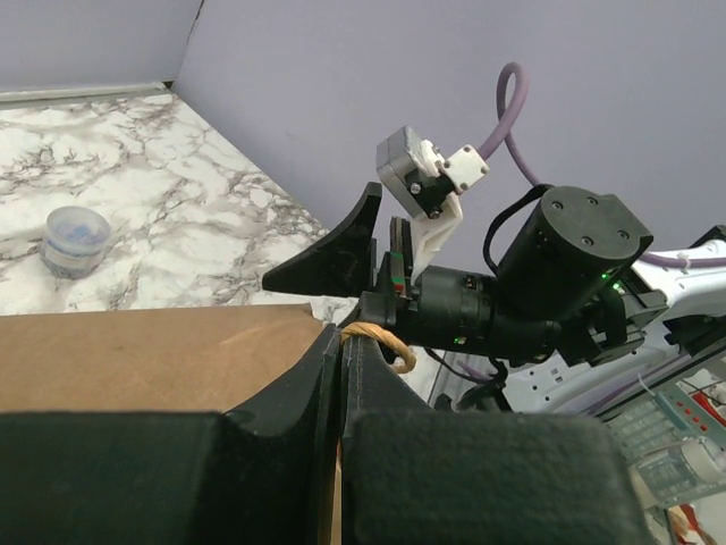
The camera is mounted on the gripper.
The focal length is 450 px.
From the camera, how far is the spot at (289,153)?
85.3 cm.
In this photo, does the spot at (304,281) lie less than 77 cm from the point the shot was taken from?
Yes.
By how much does the camera's distance to the spot at (441,47) exceed its distance to the spot at (18,258)?
22.9 cm.
Camera-to-spot at (532,310) range?
27.4 cm.
How far from the camera would you say the spot at (618,36) is?
60.2 cm.
What's the distance to the spot at (178,148) from the camera position?
73.5 cm.
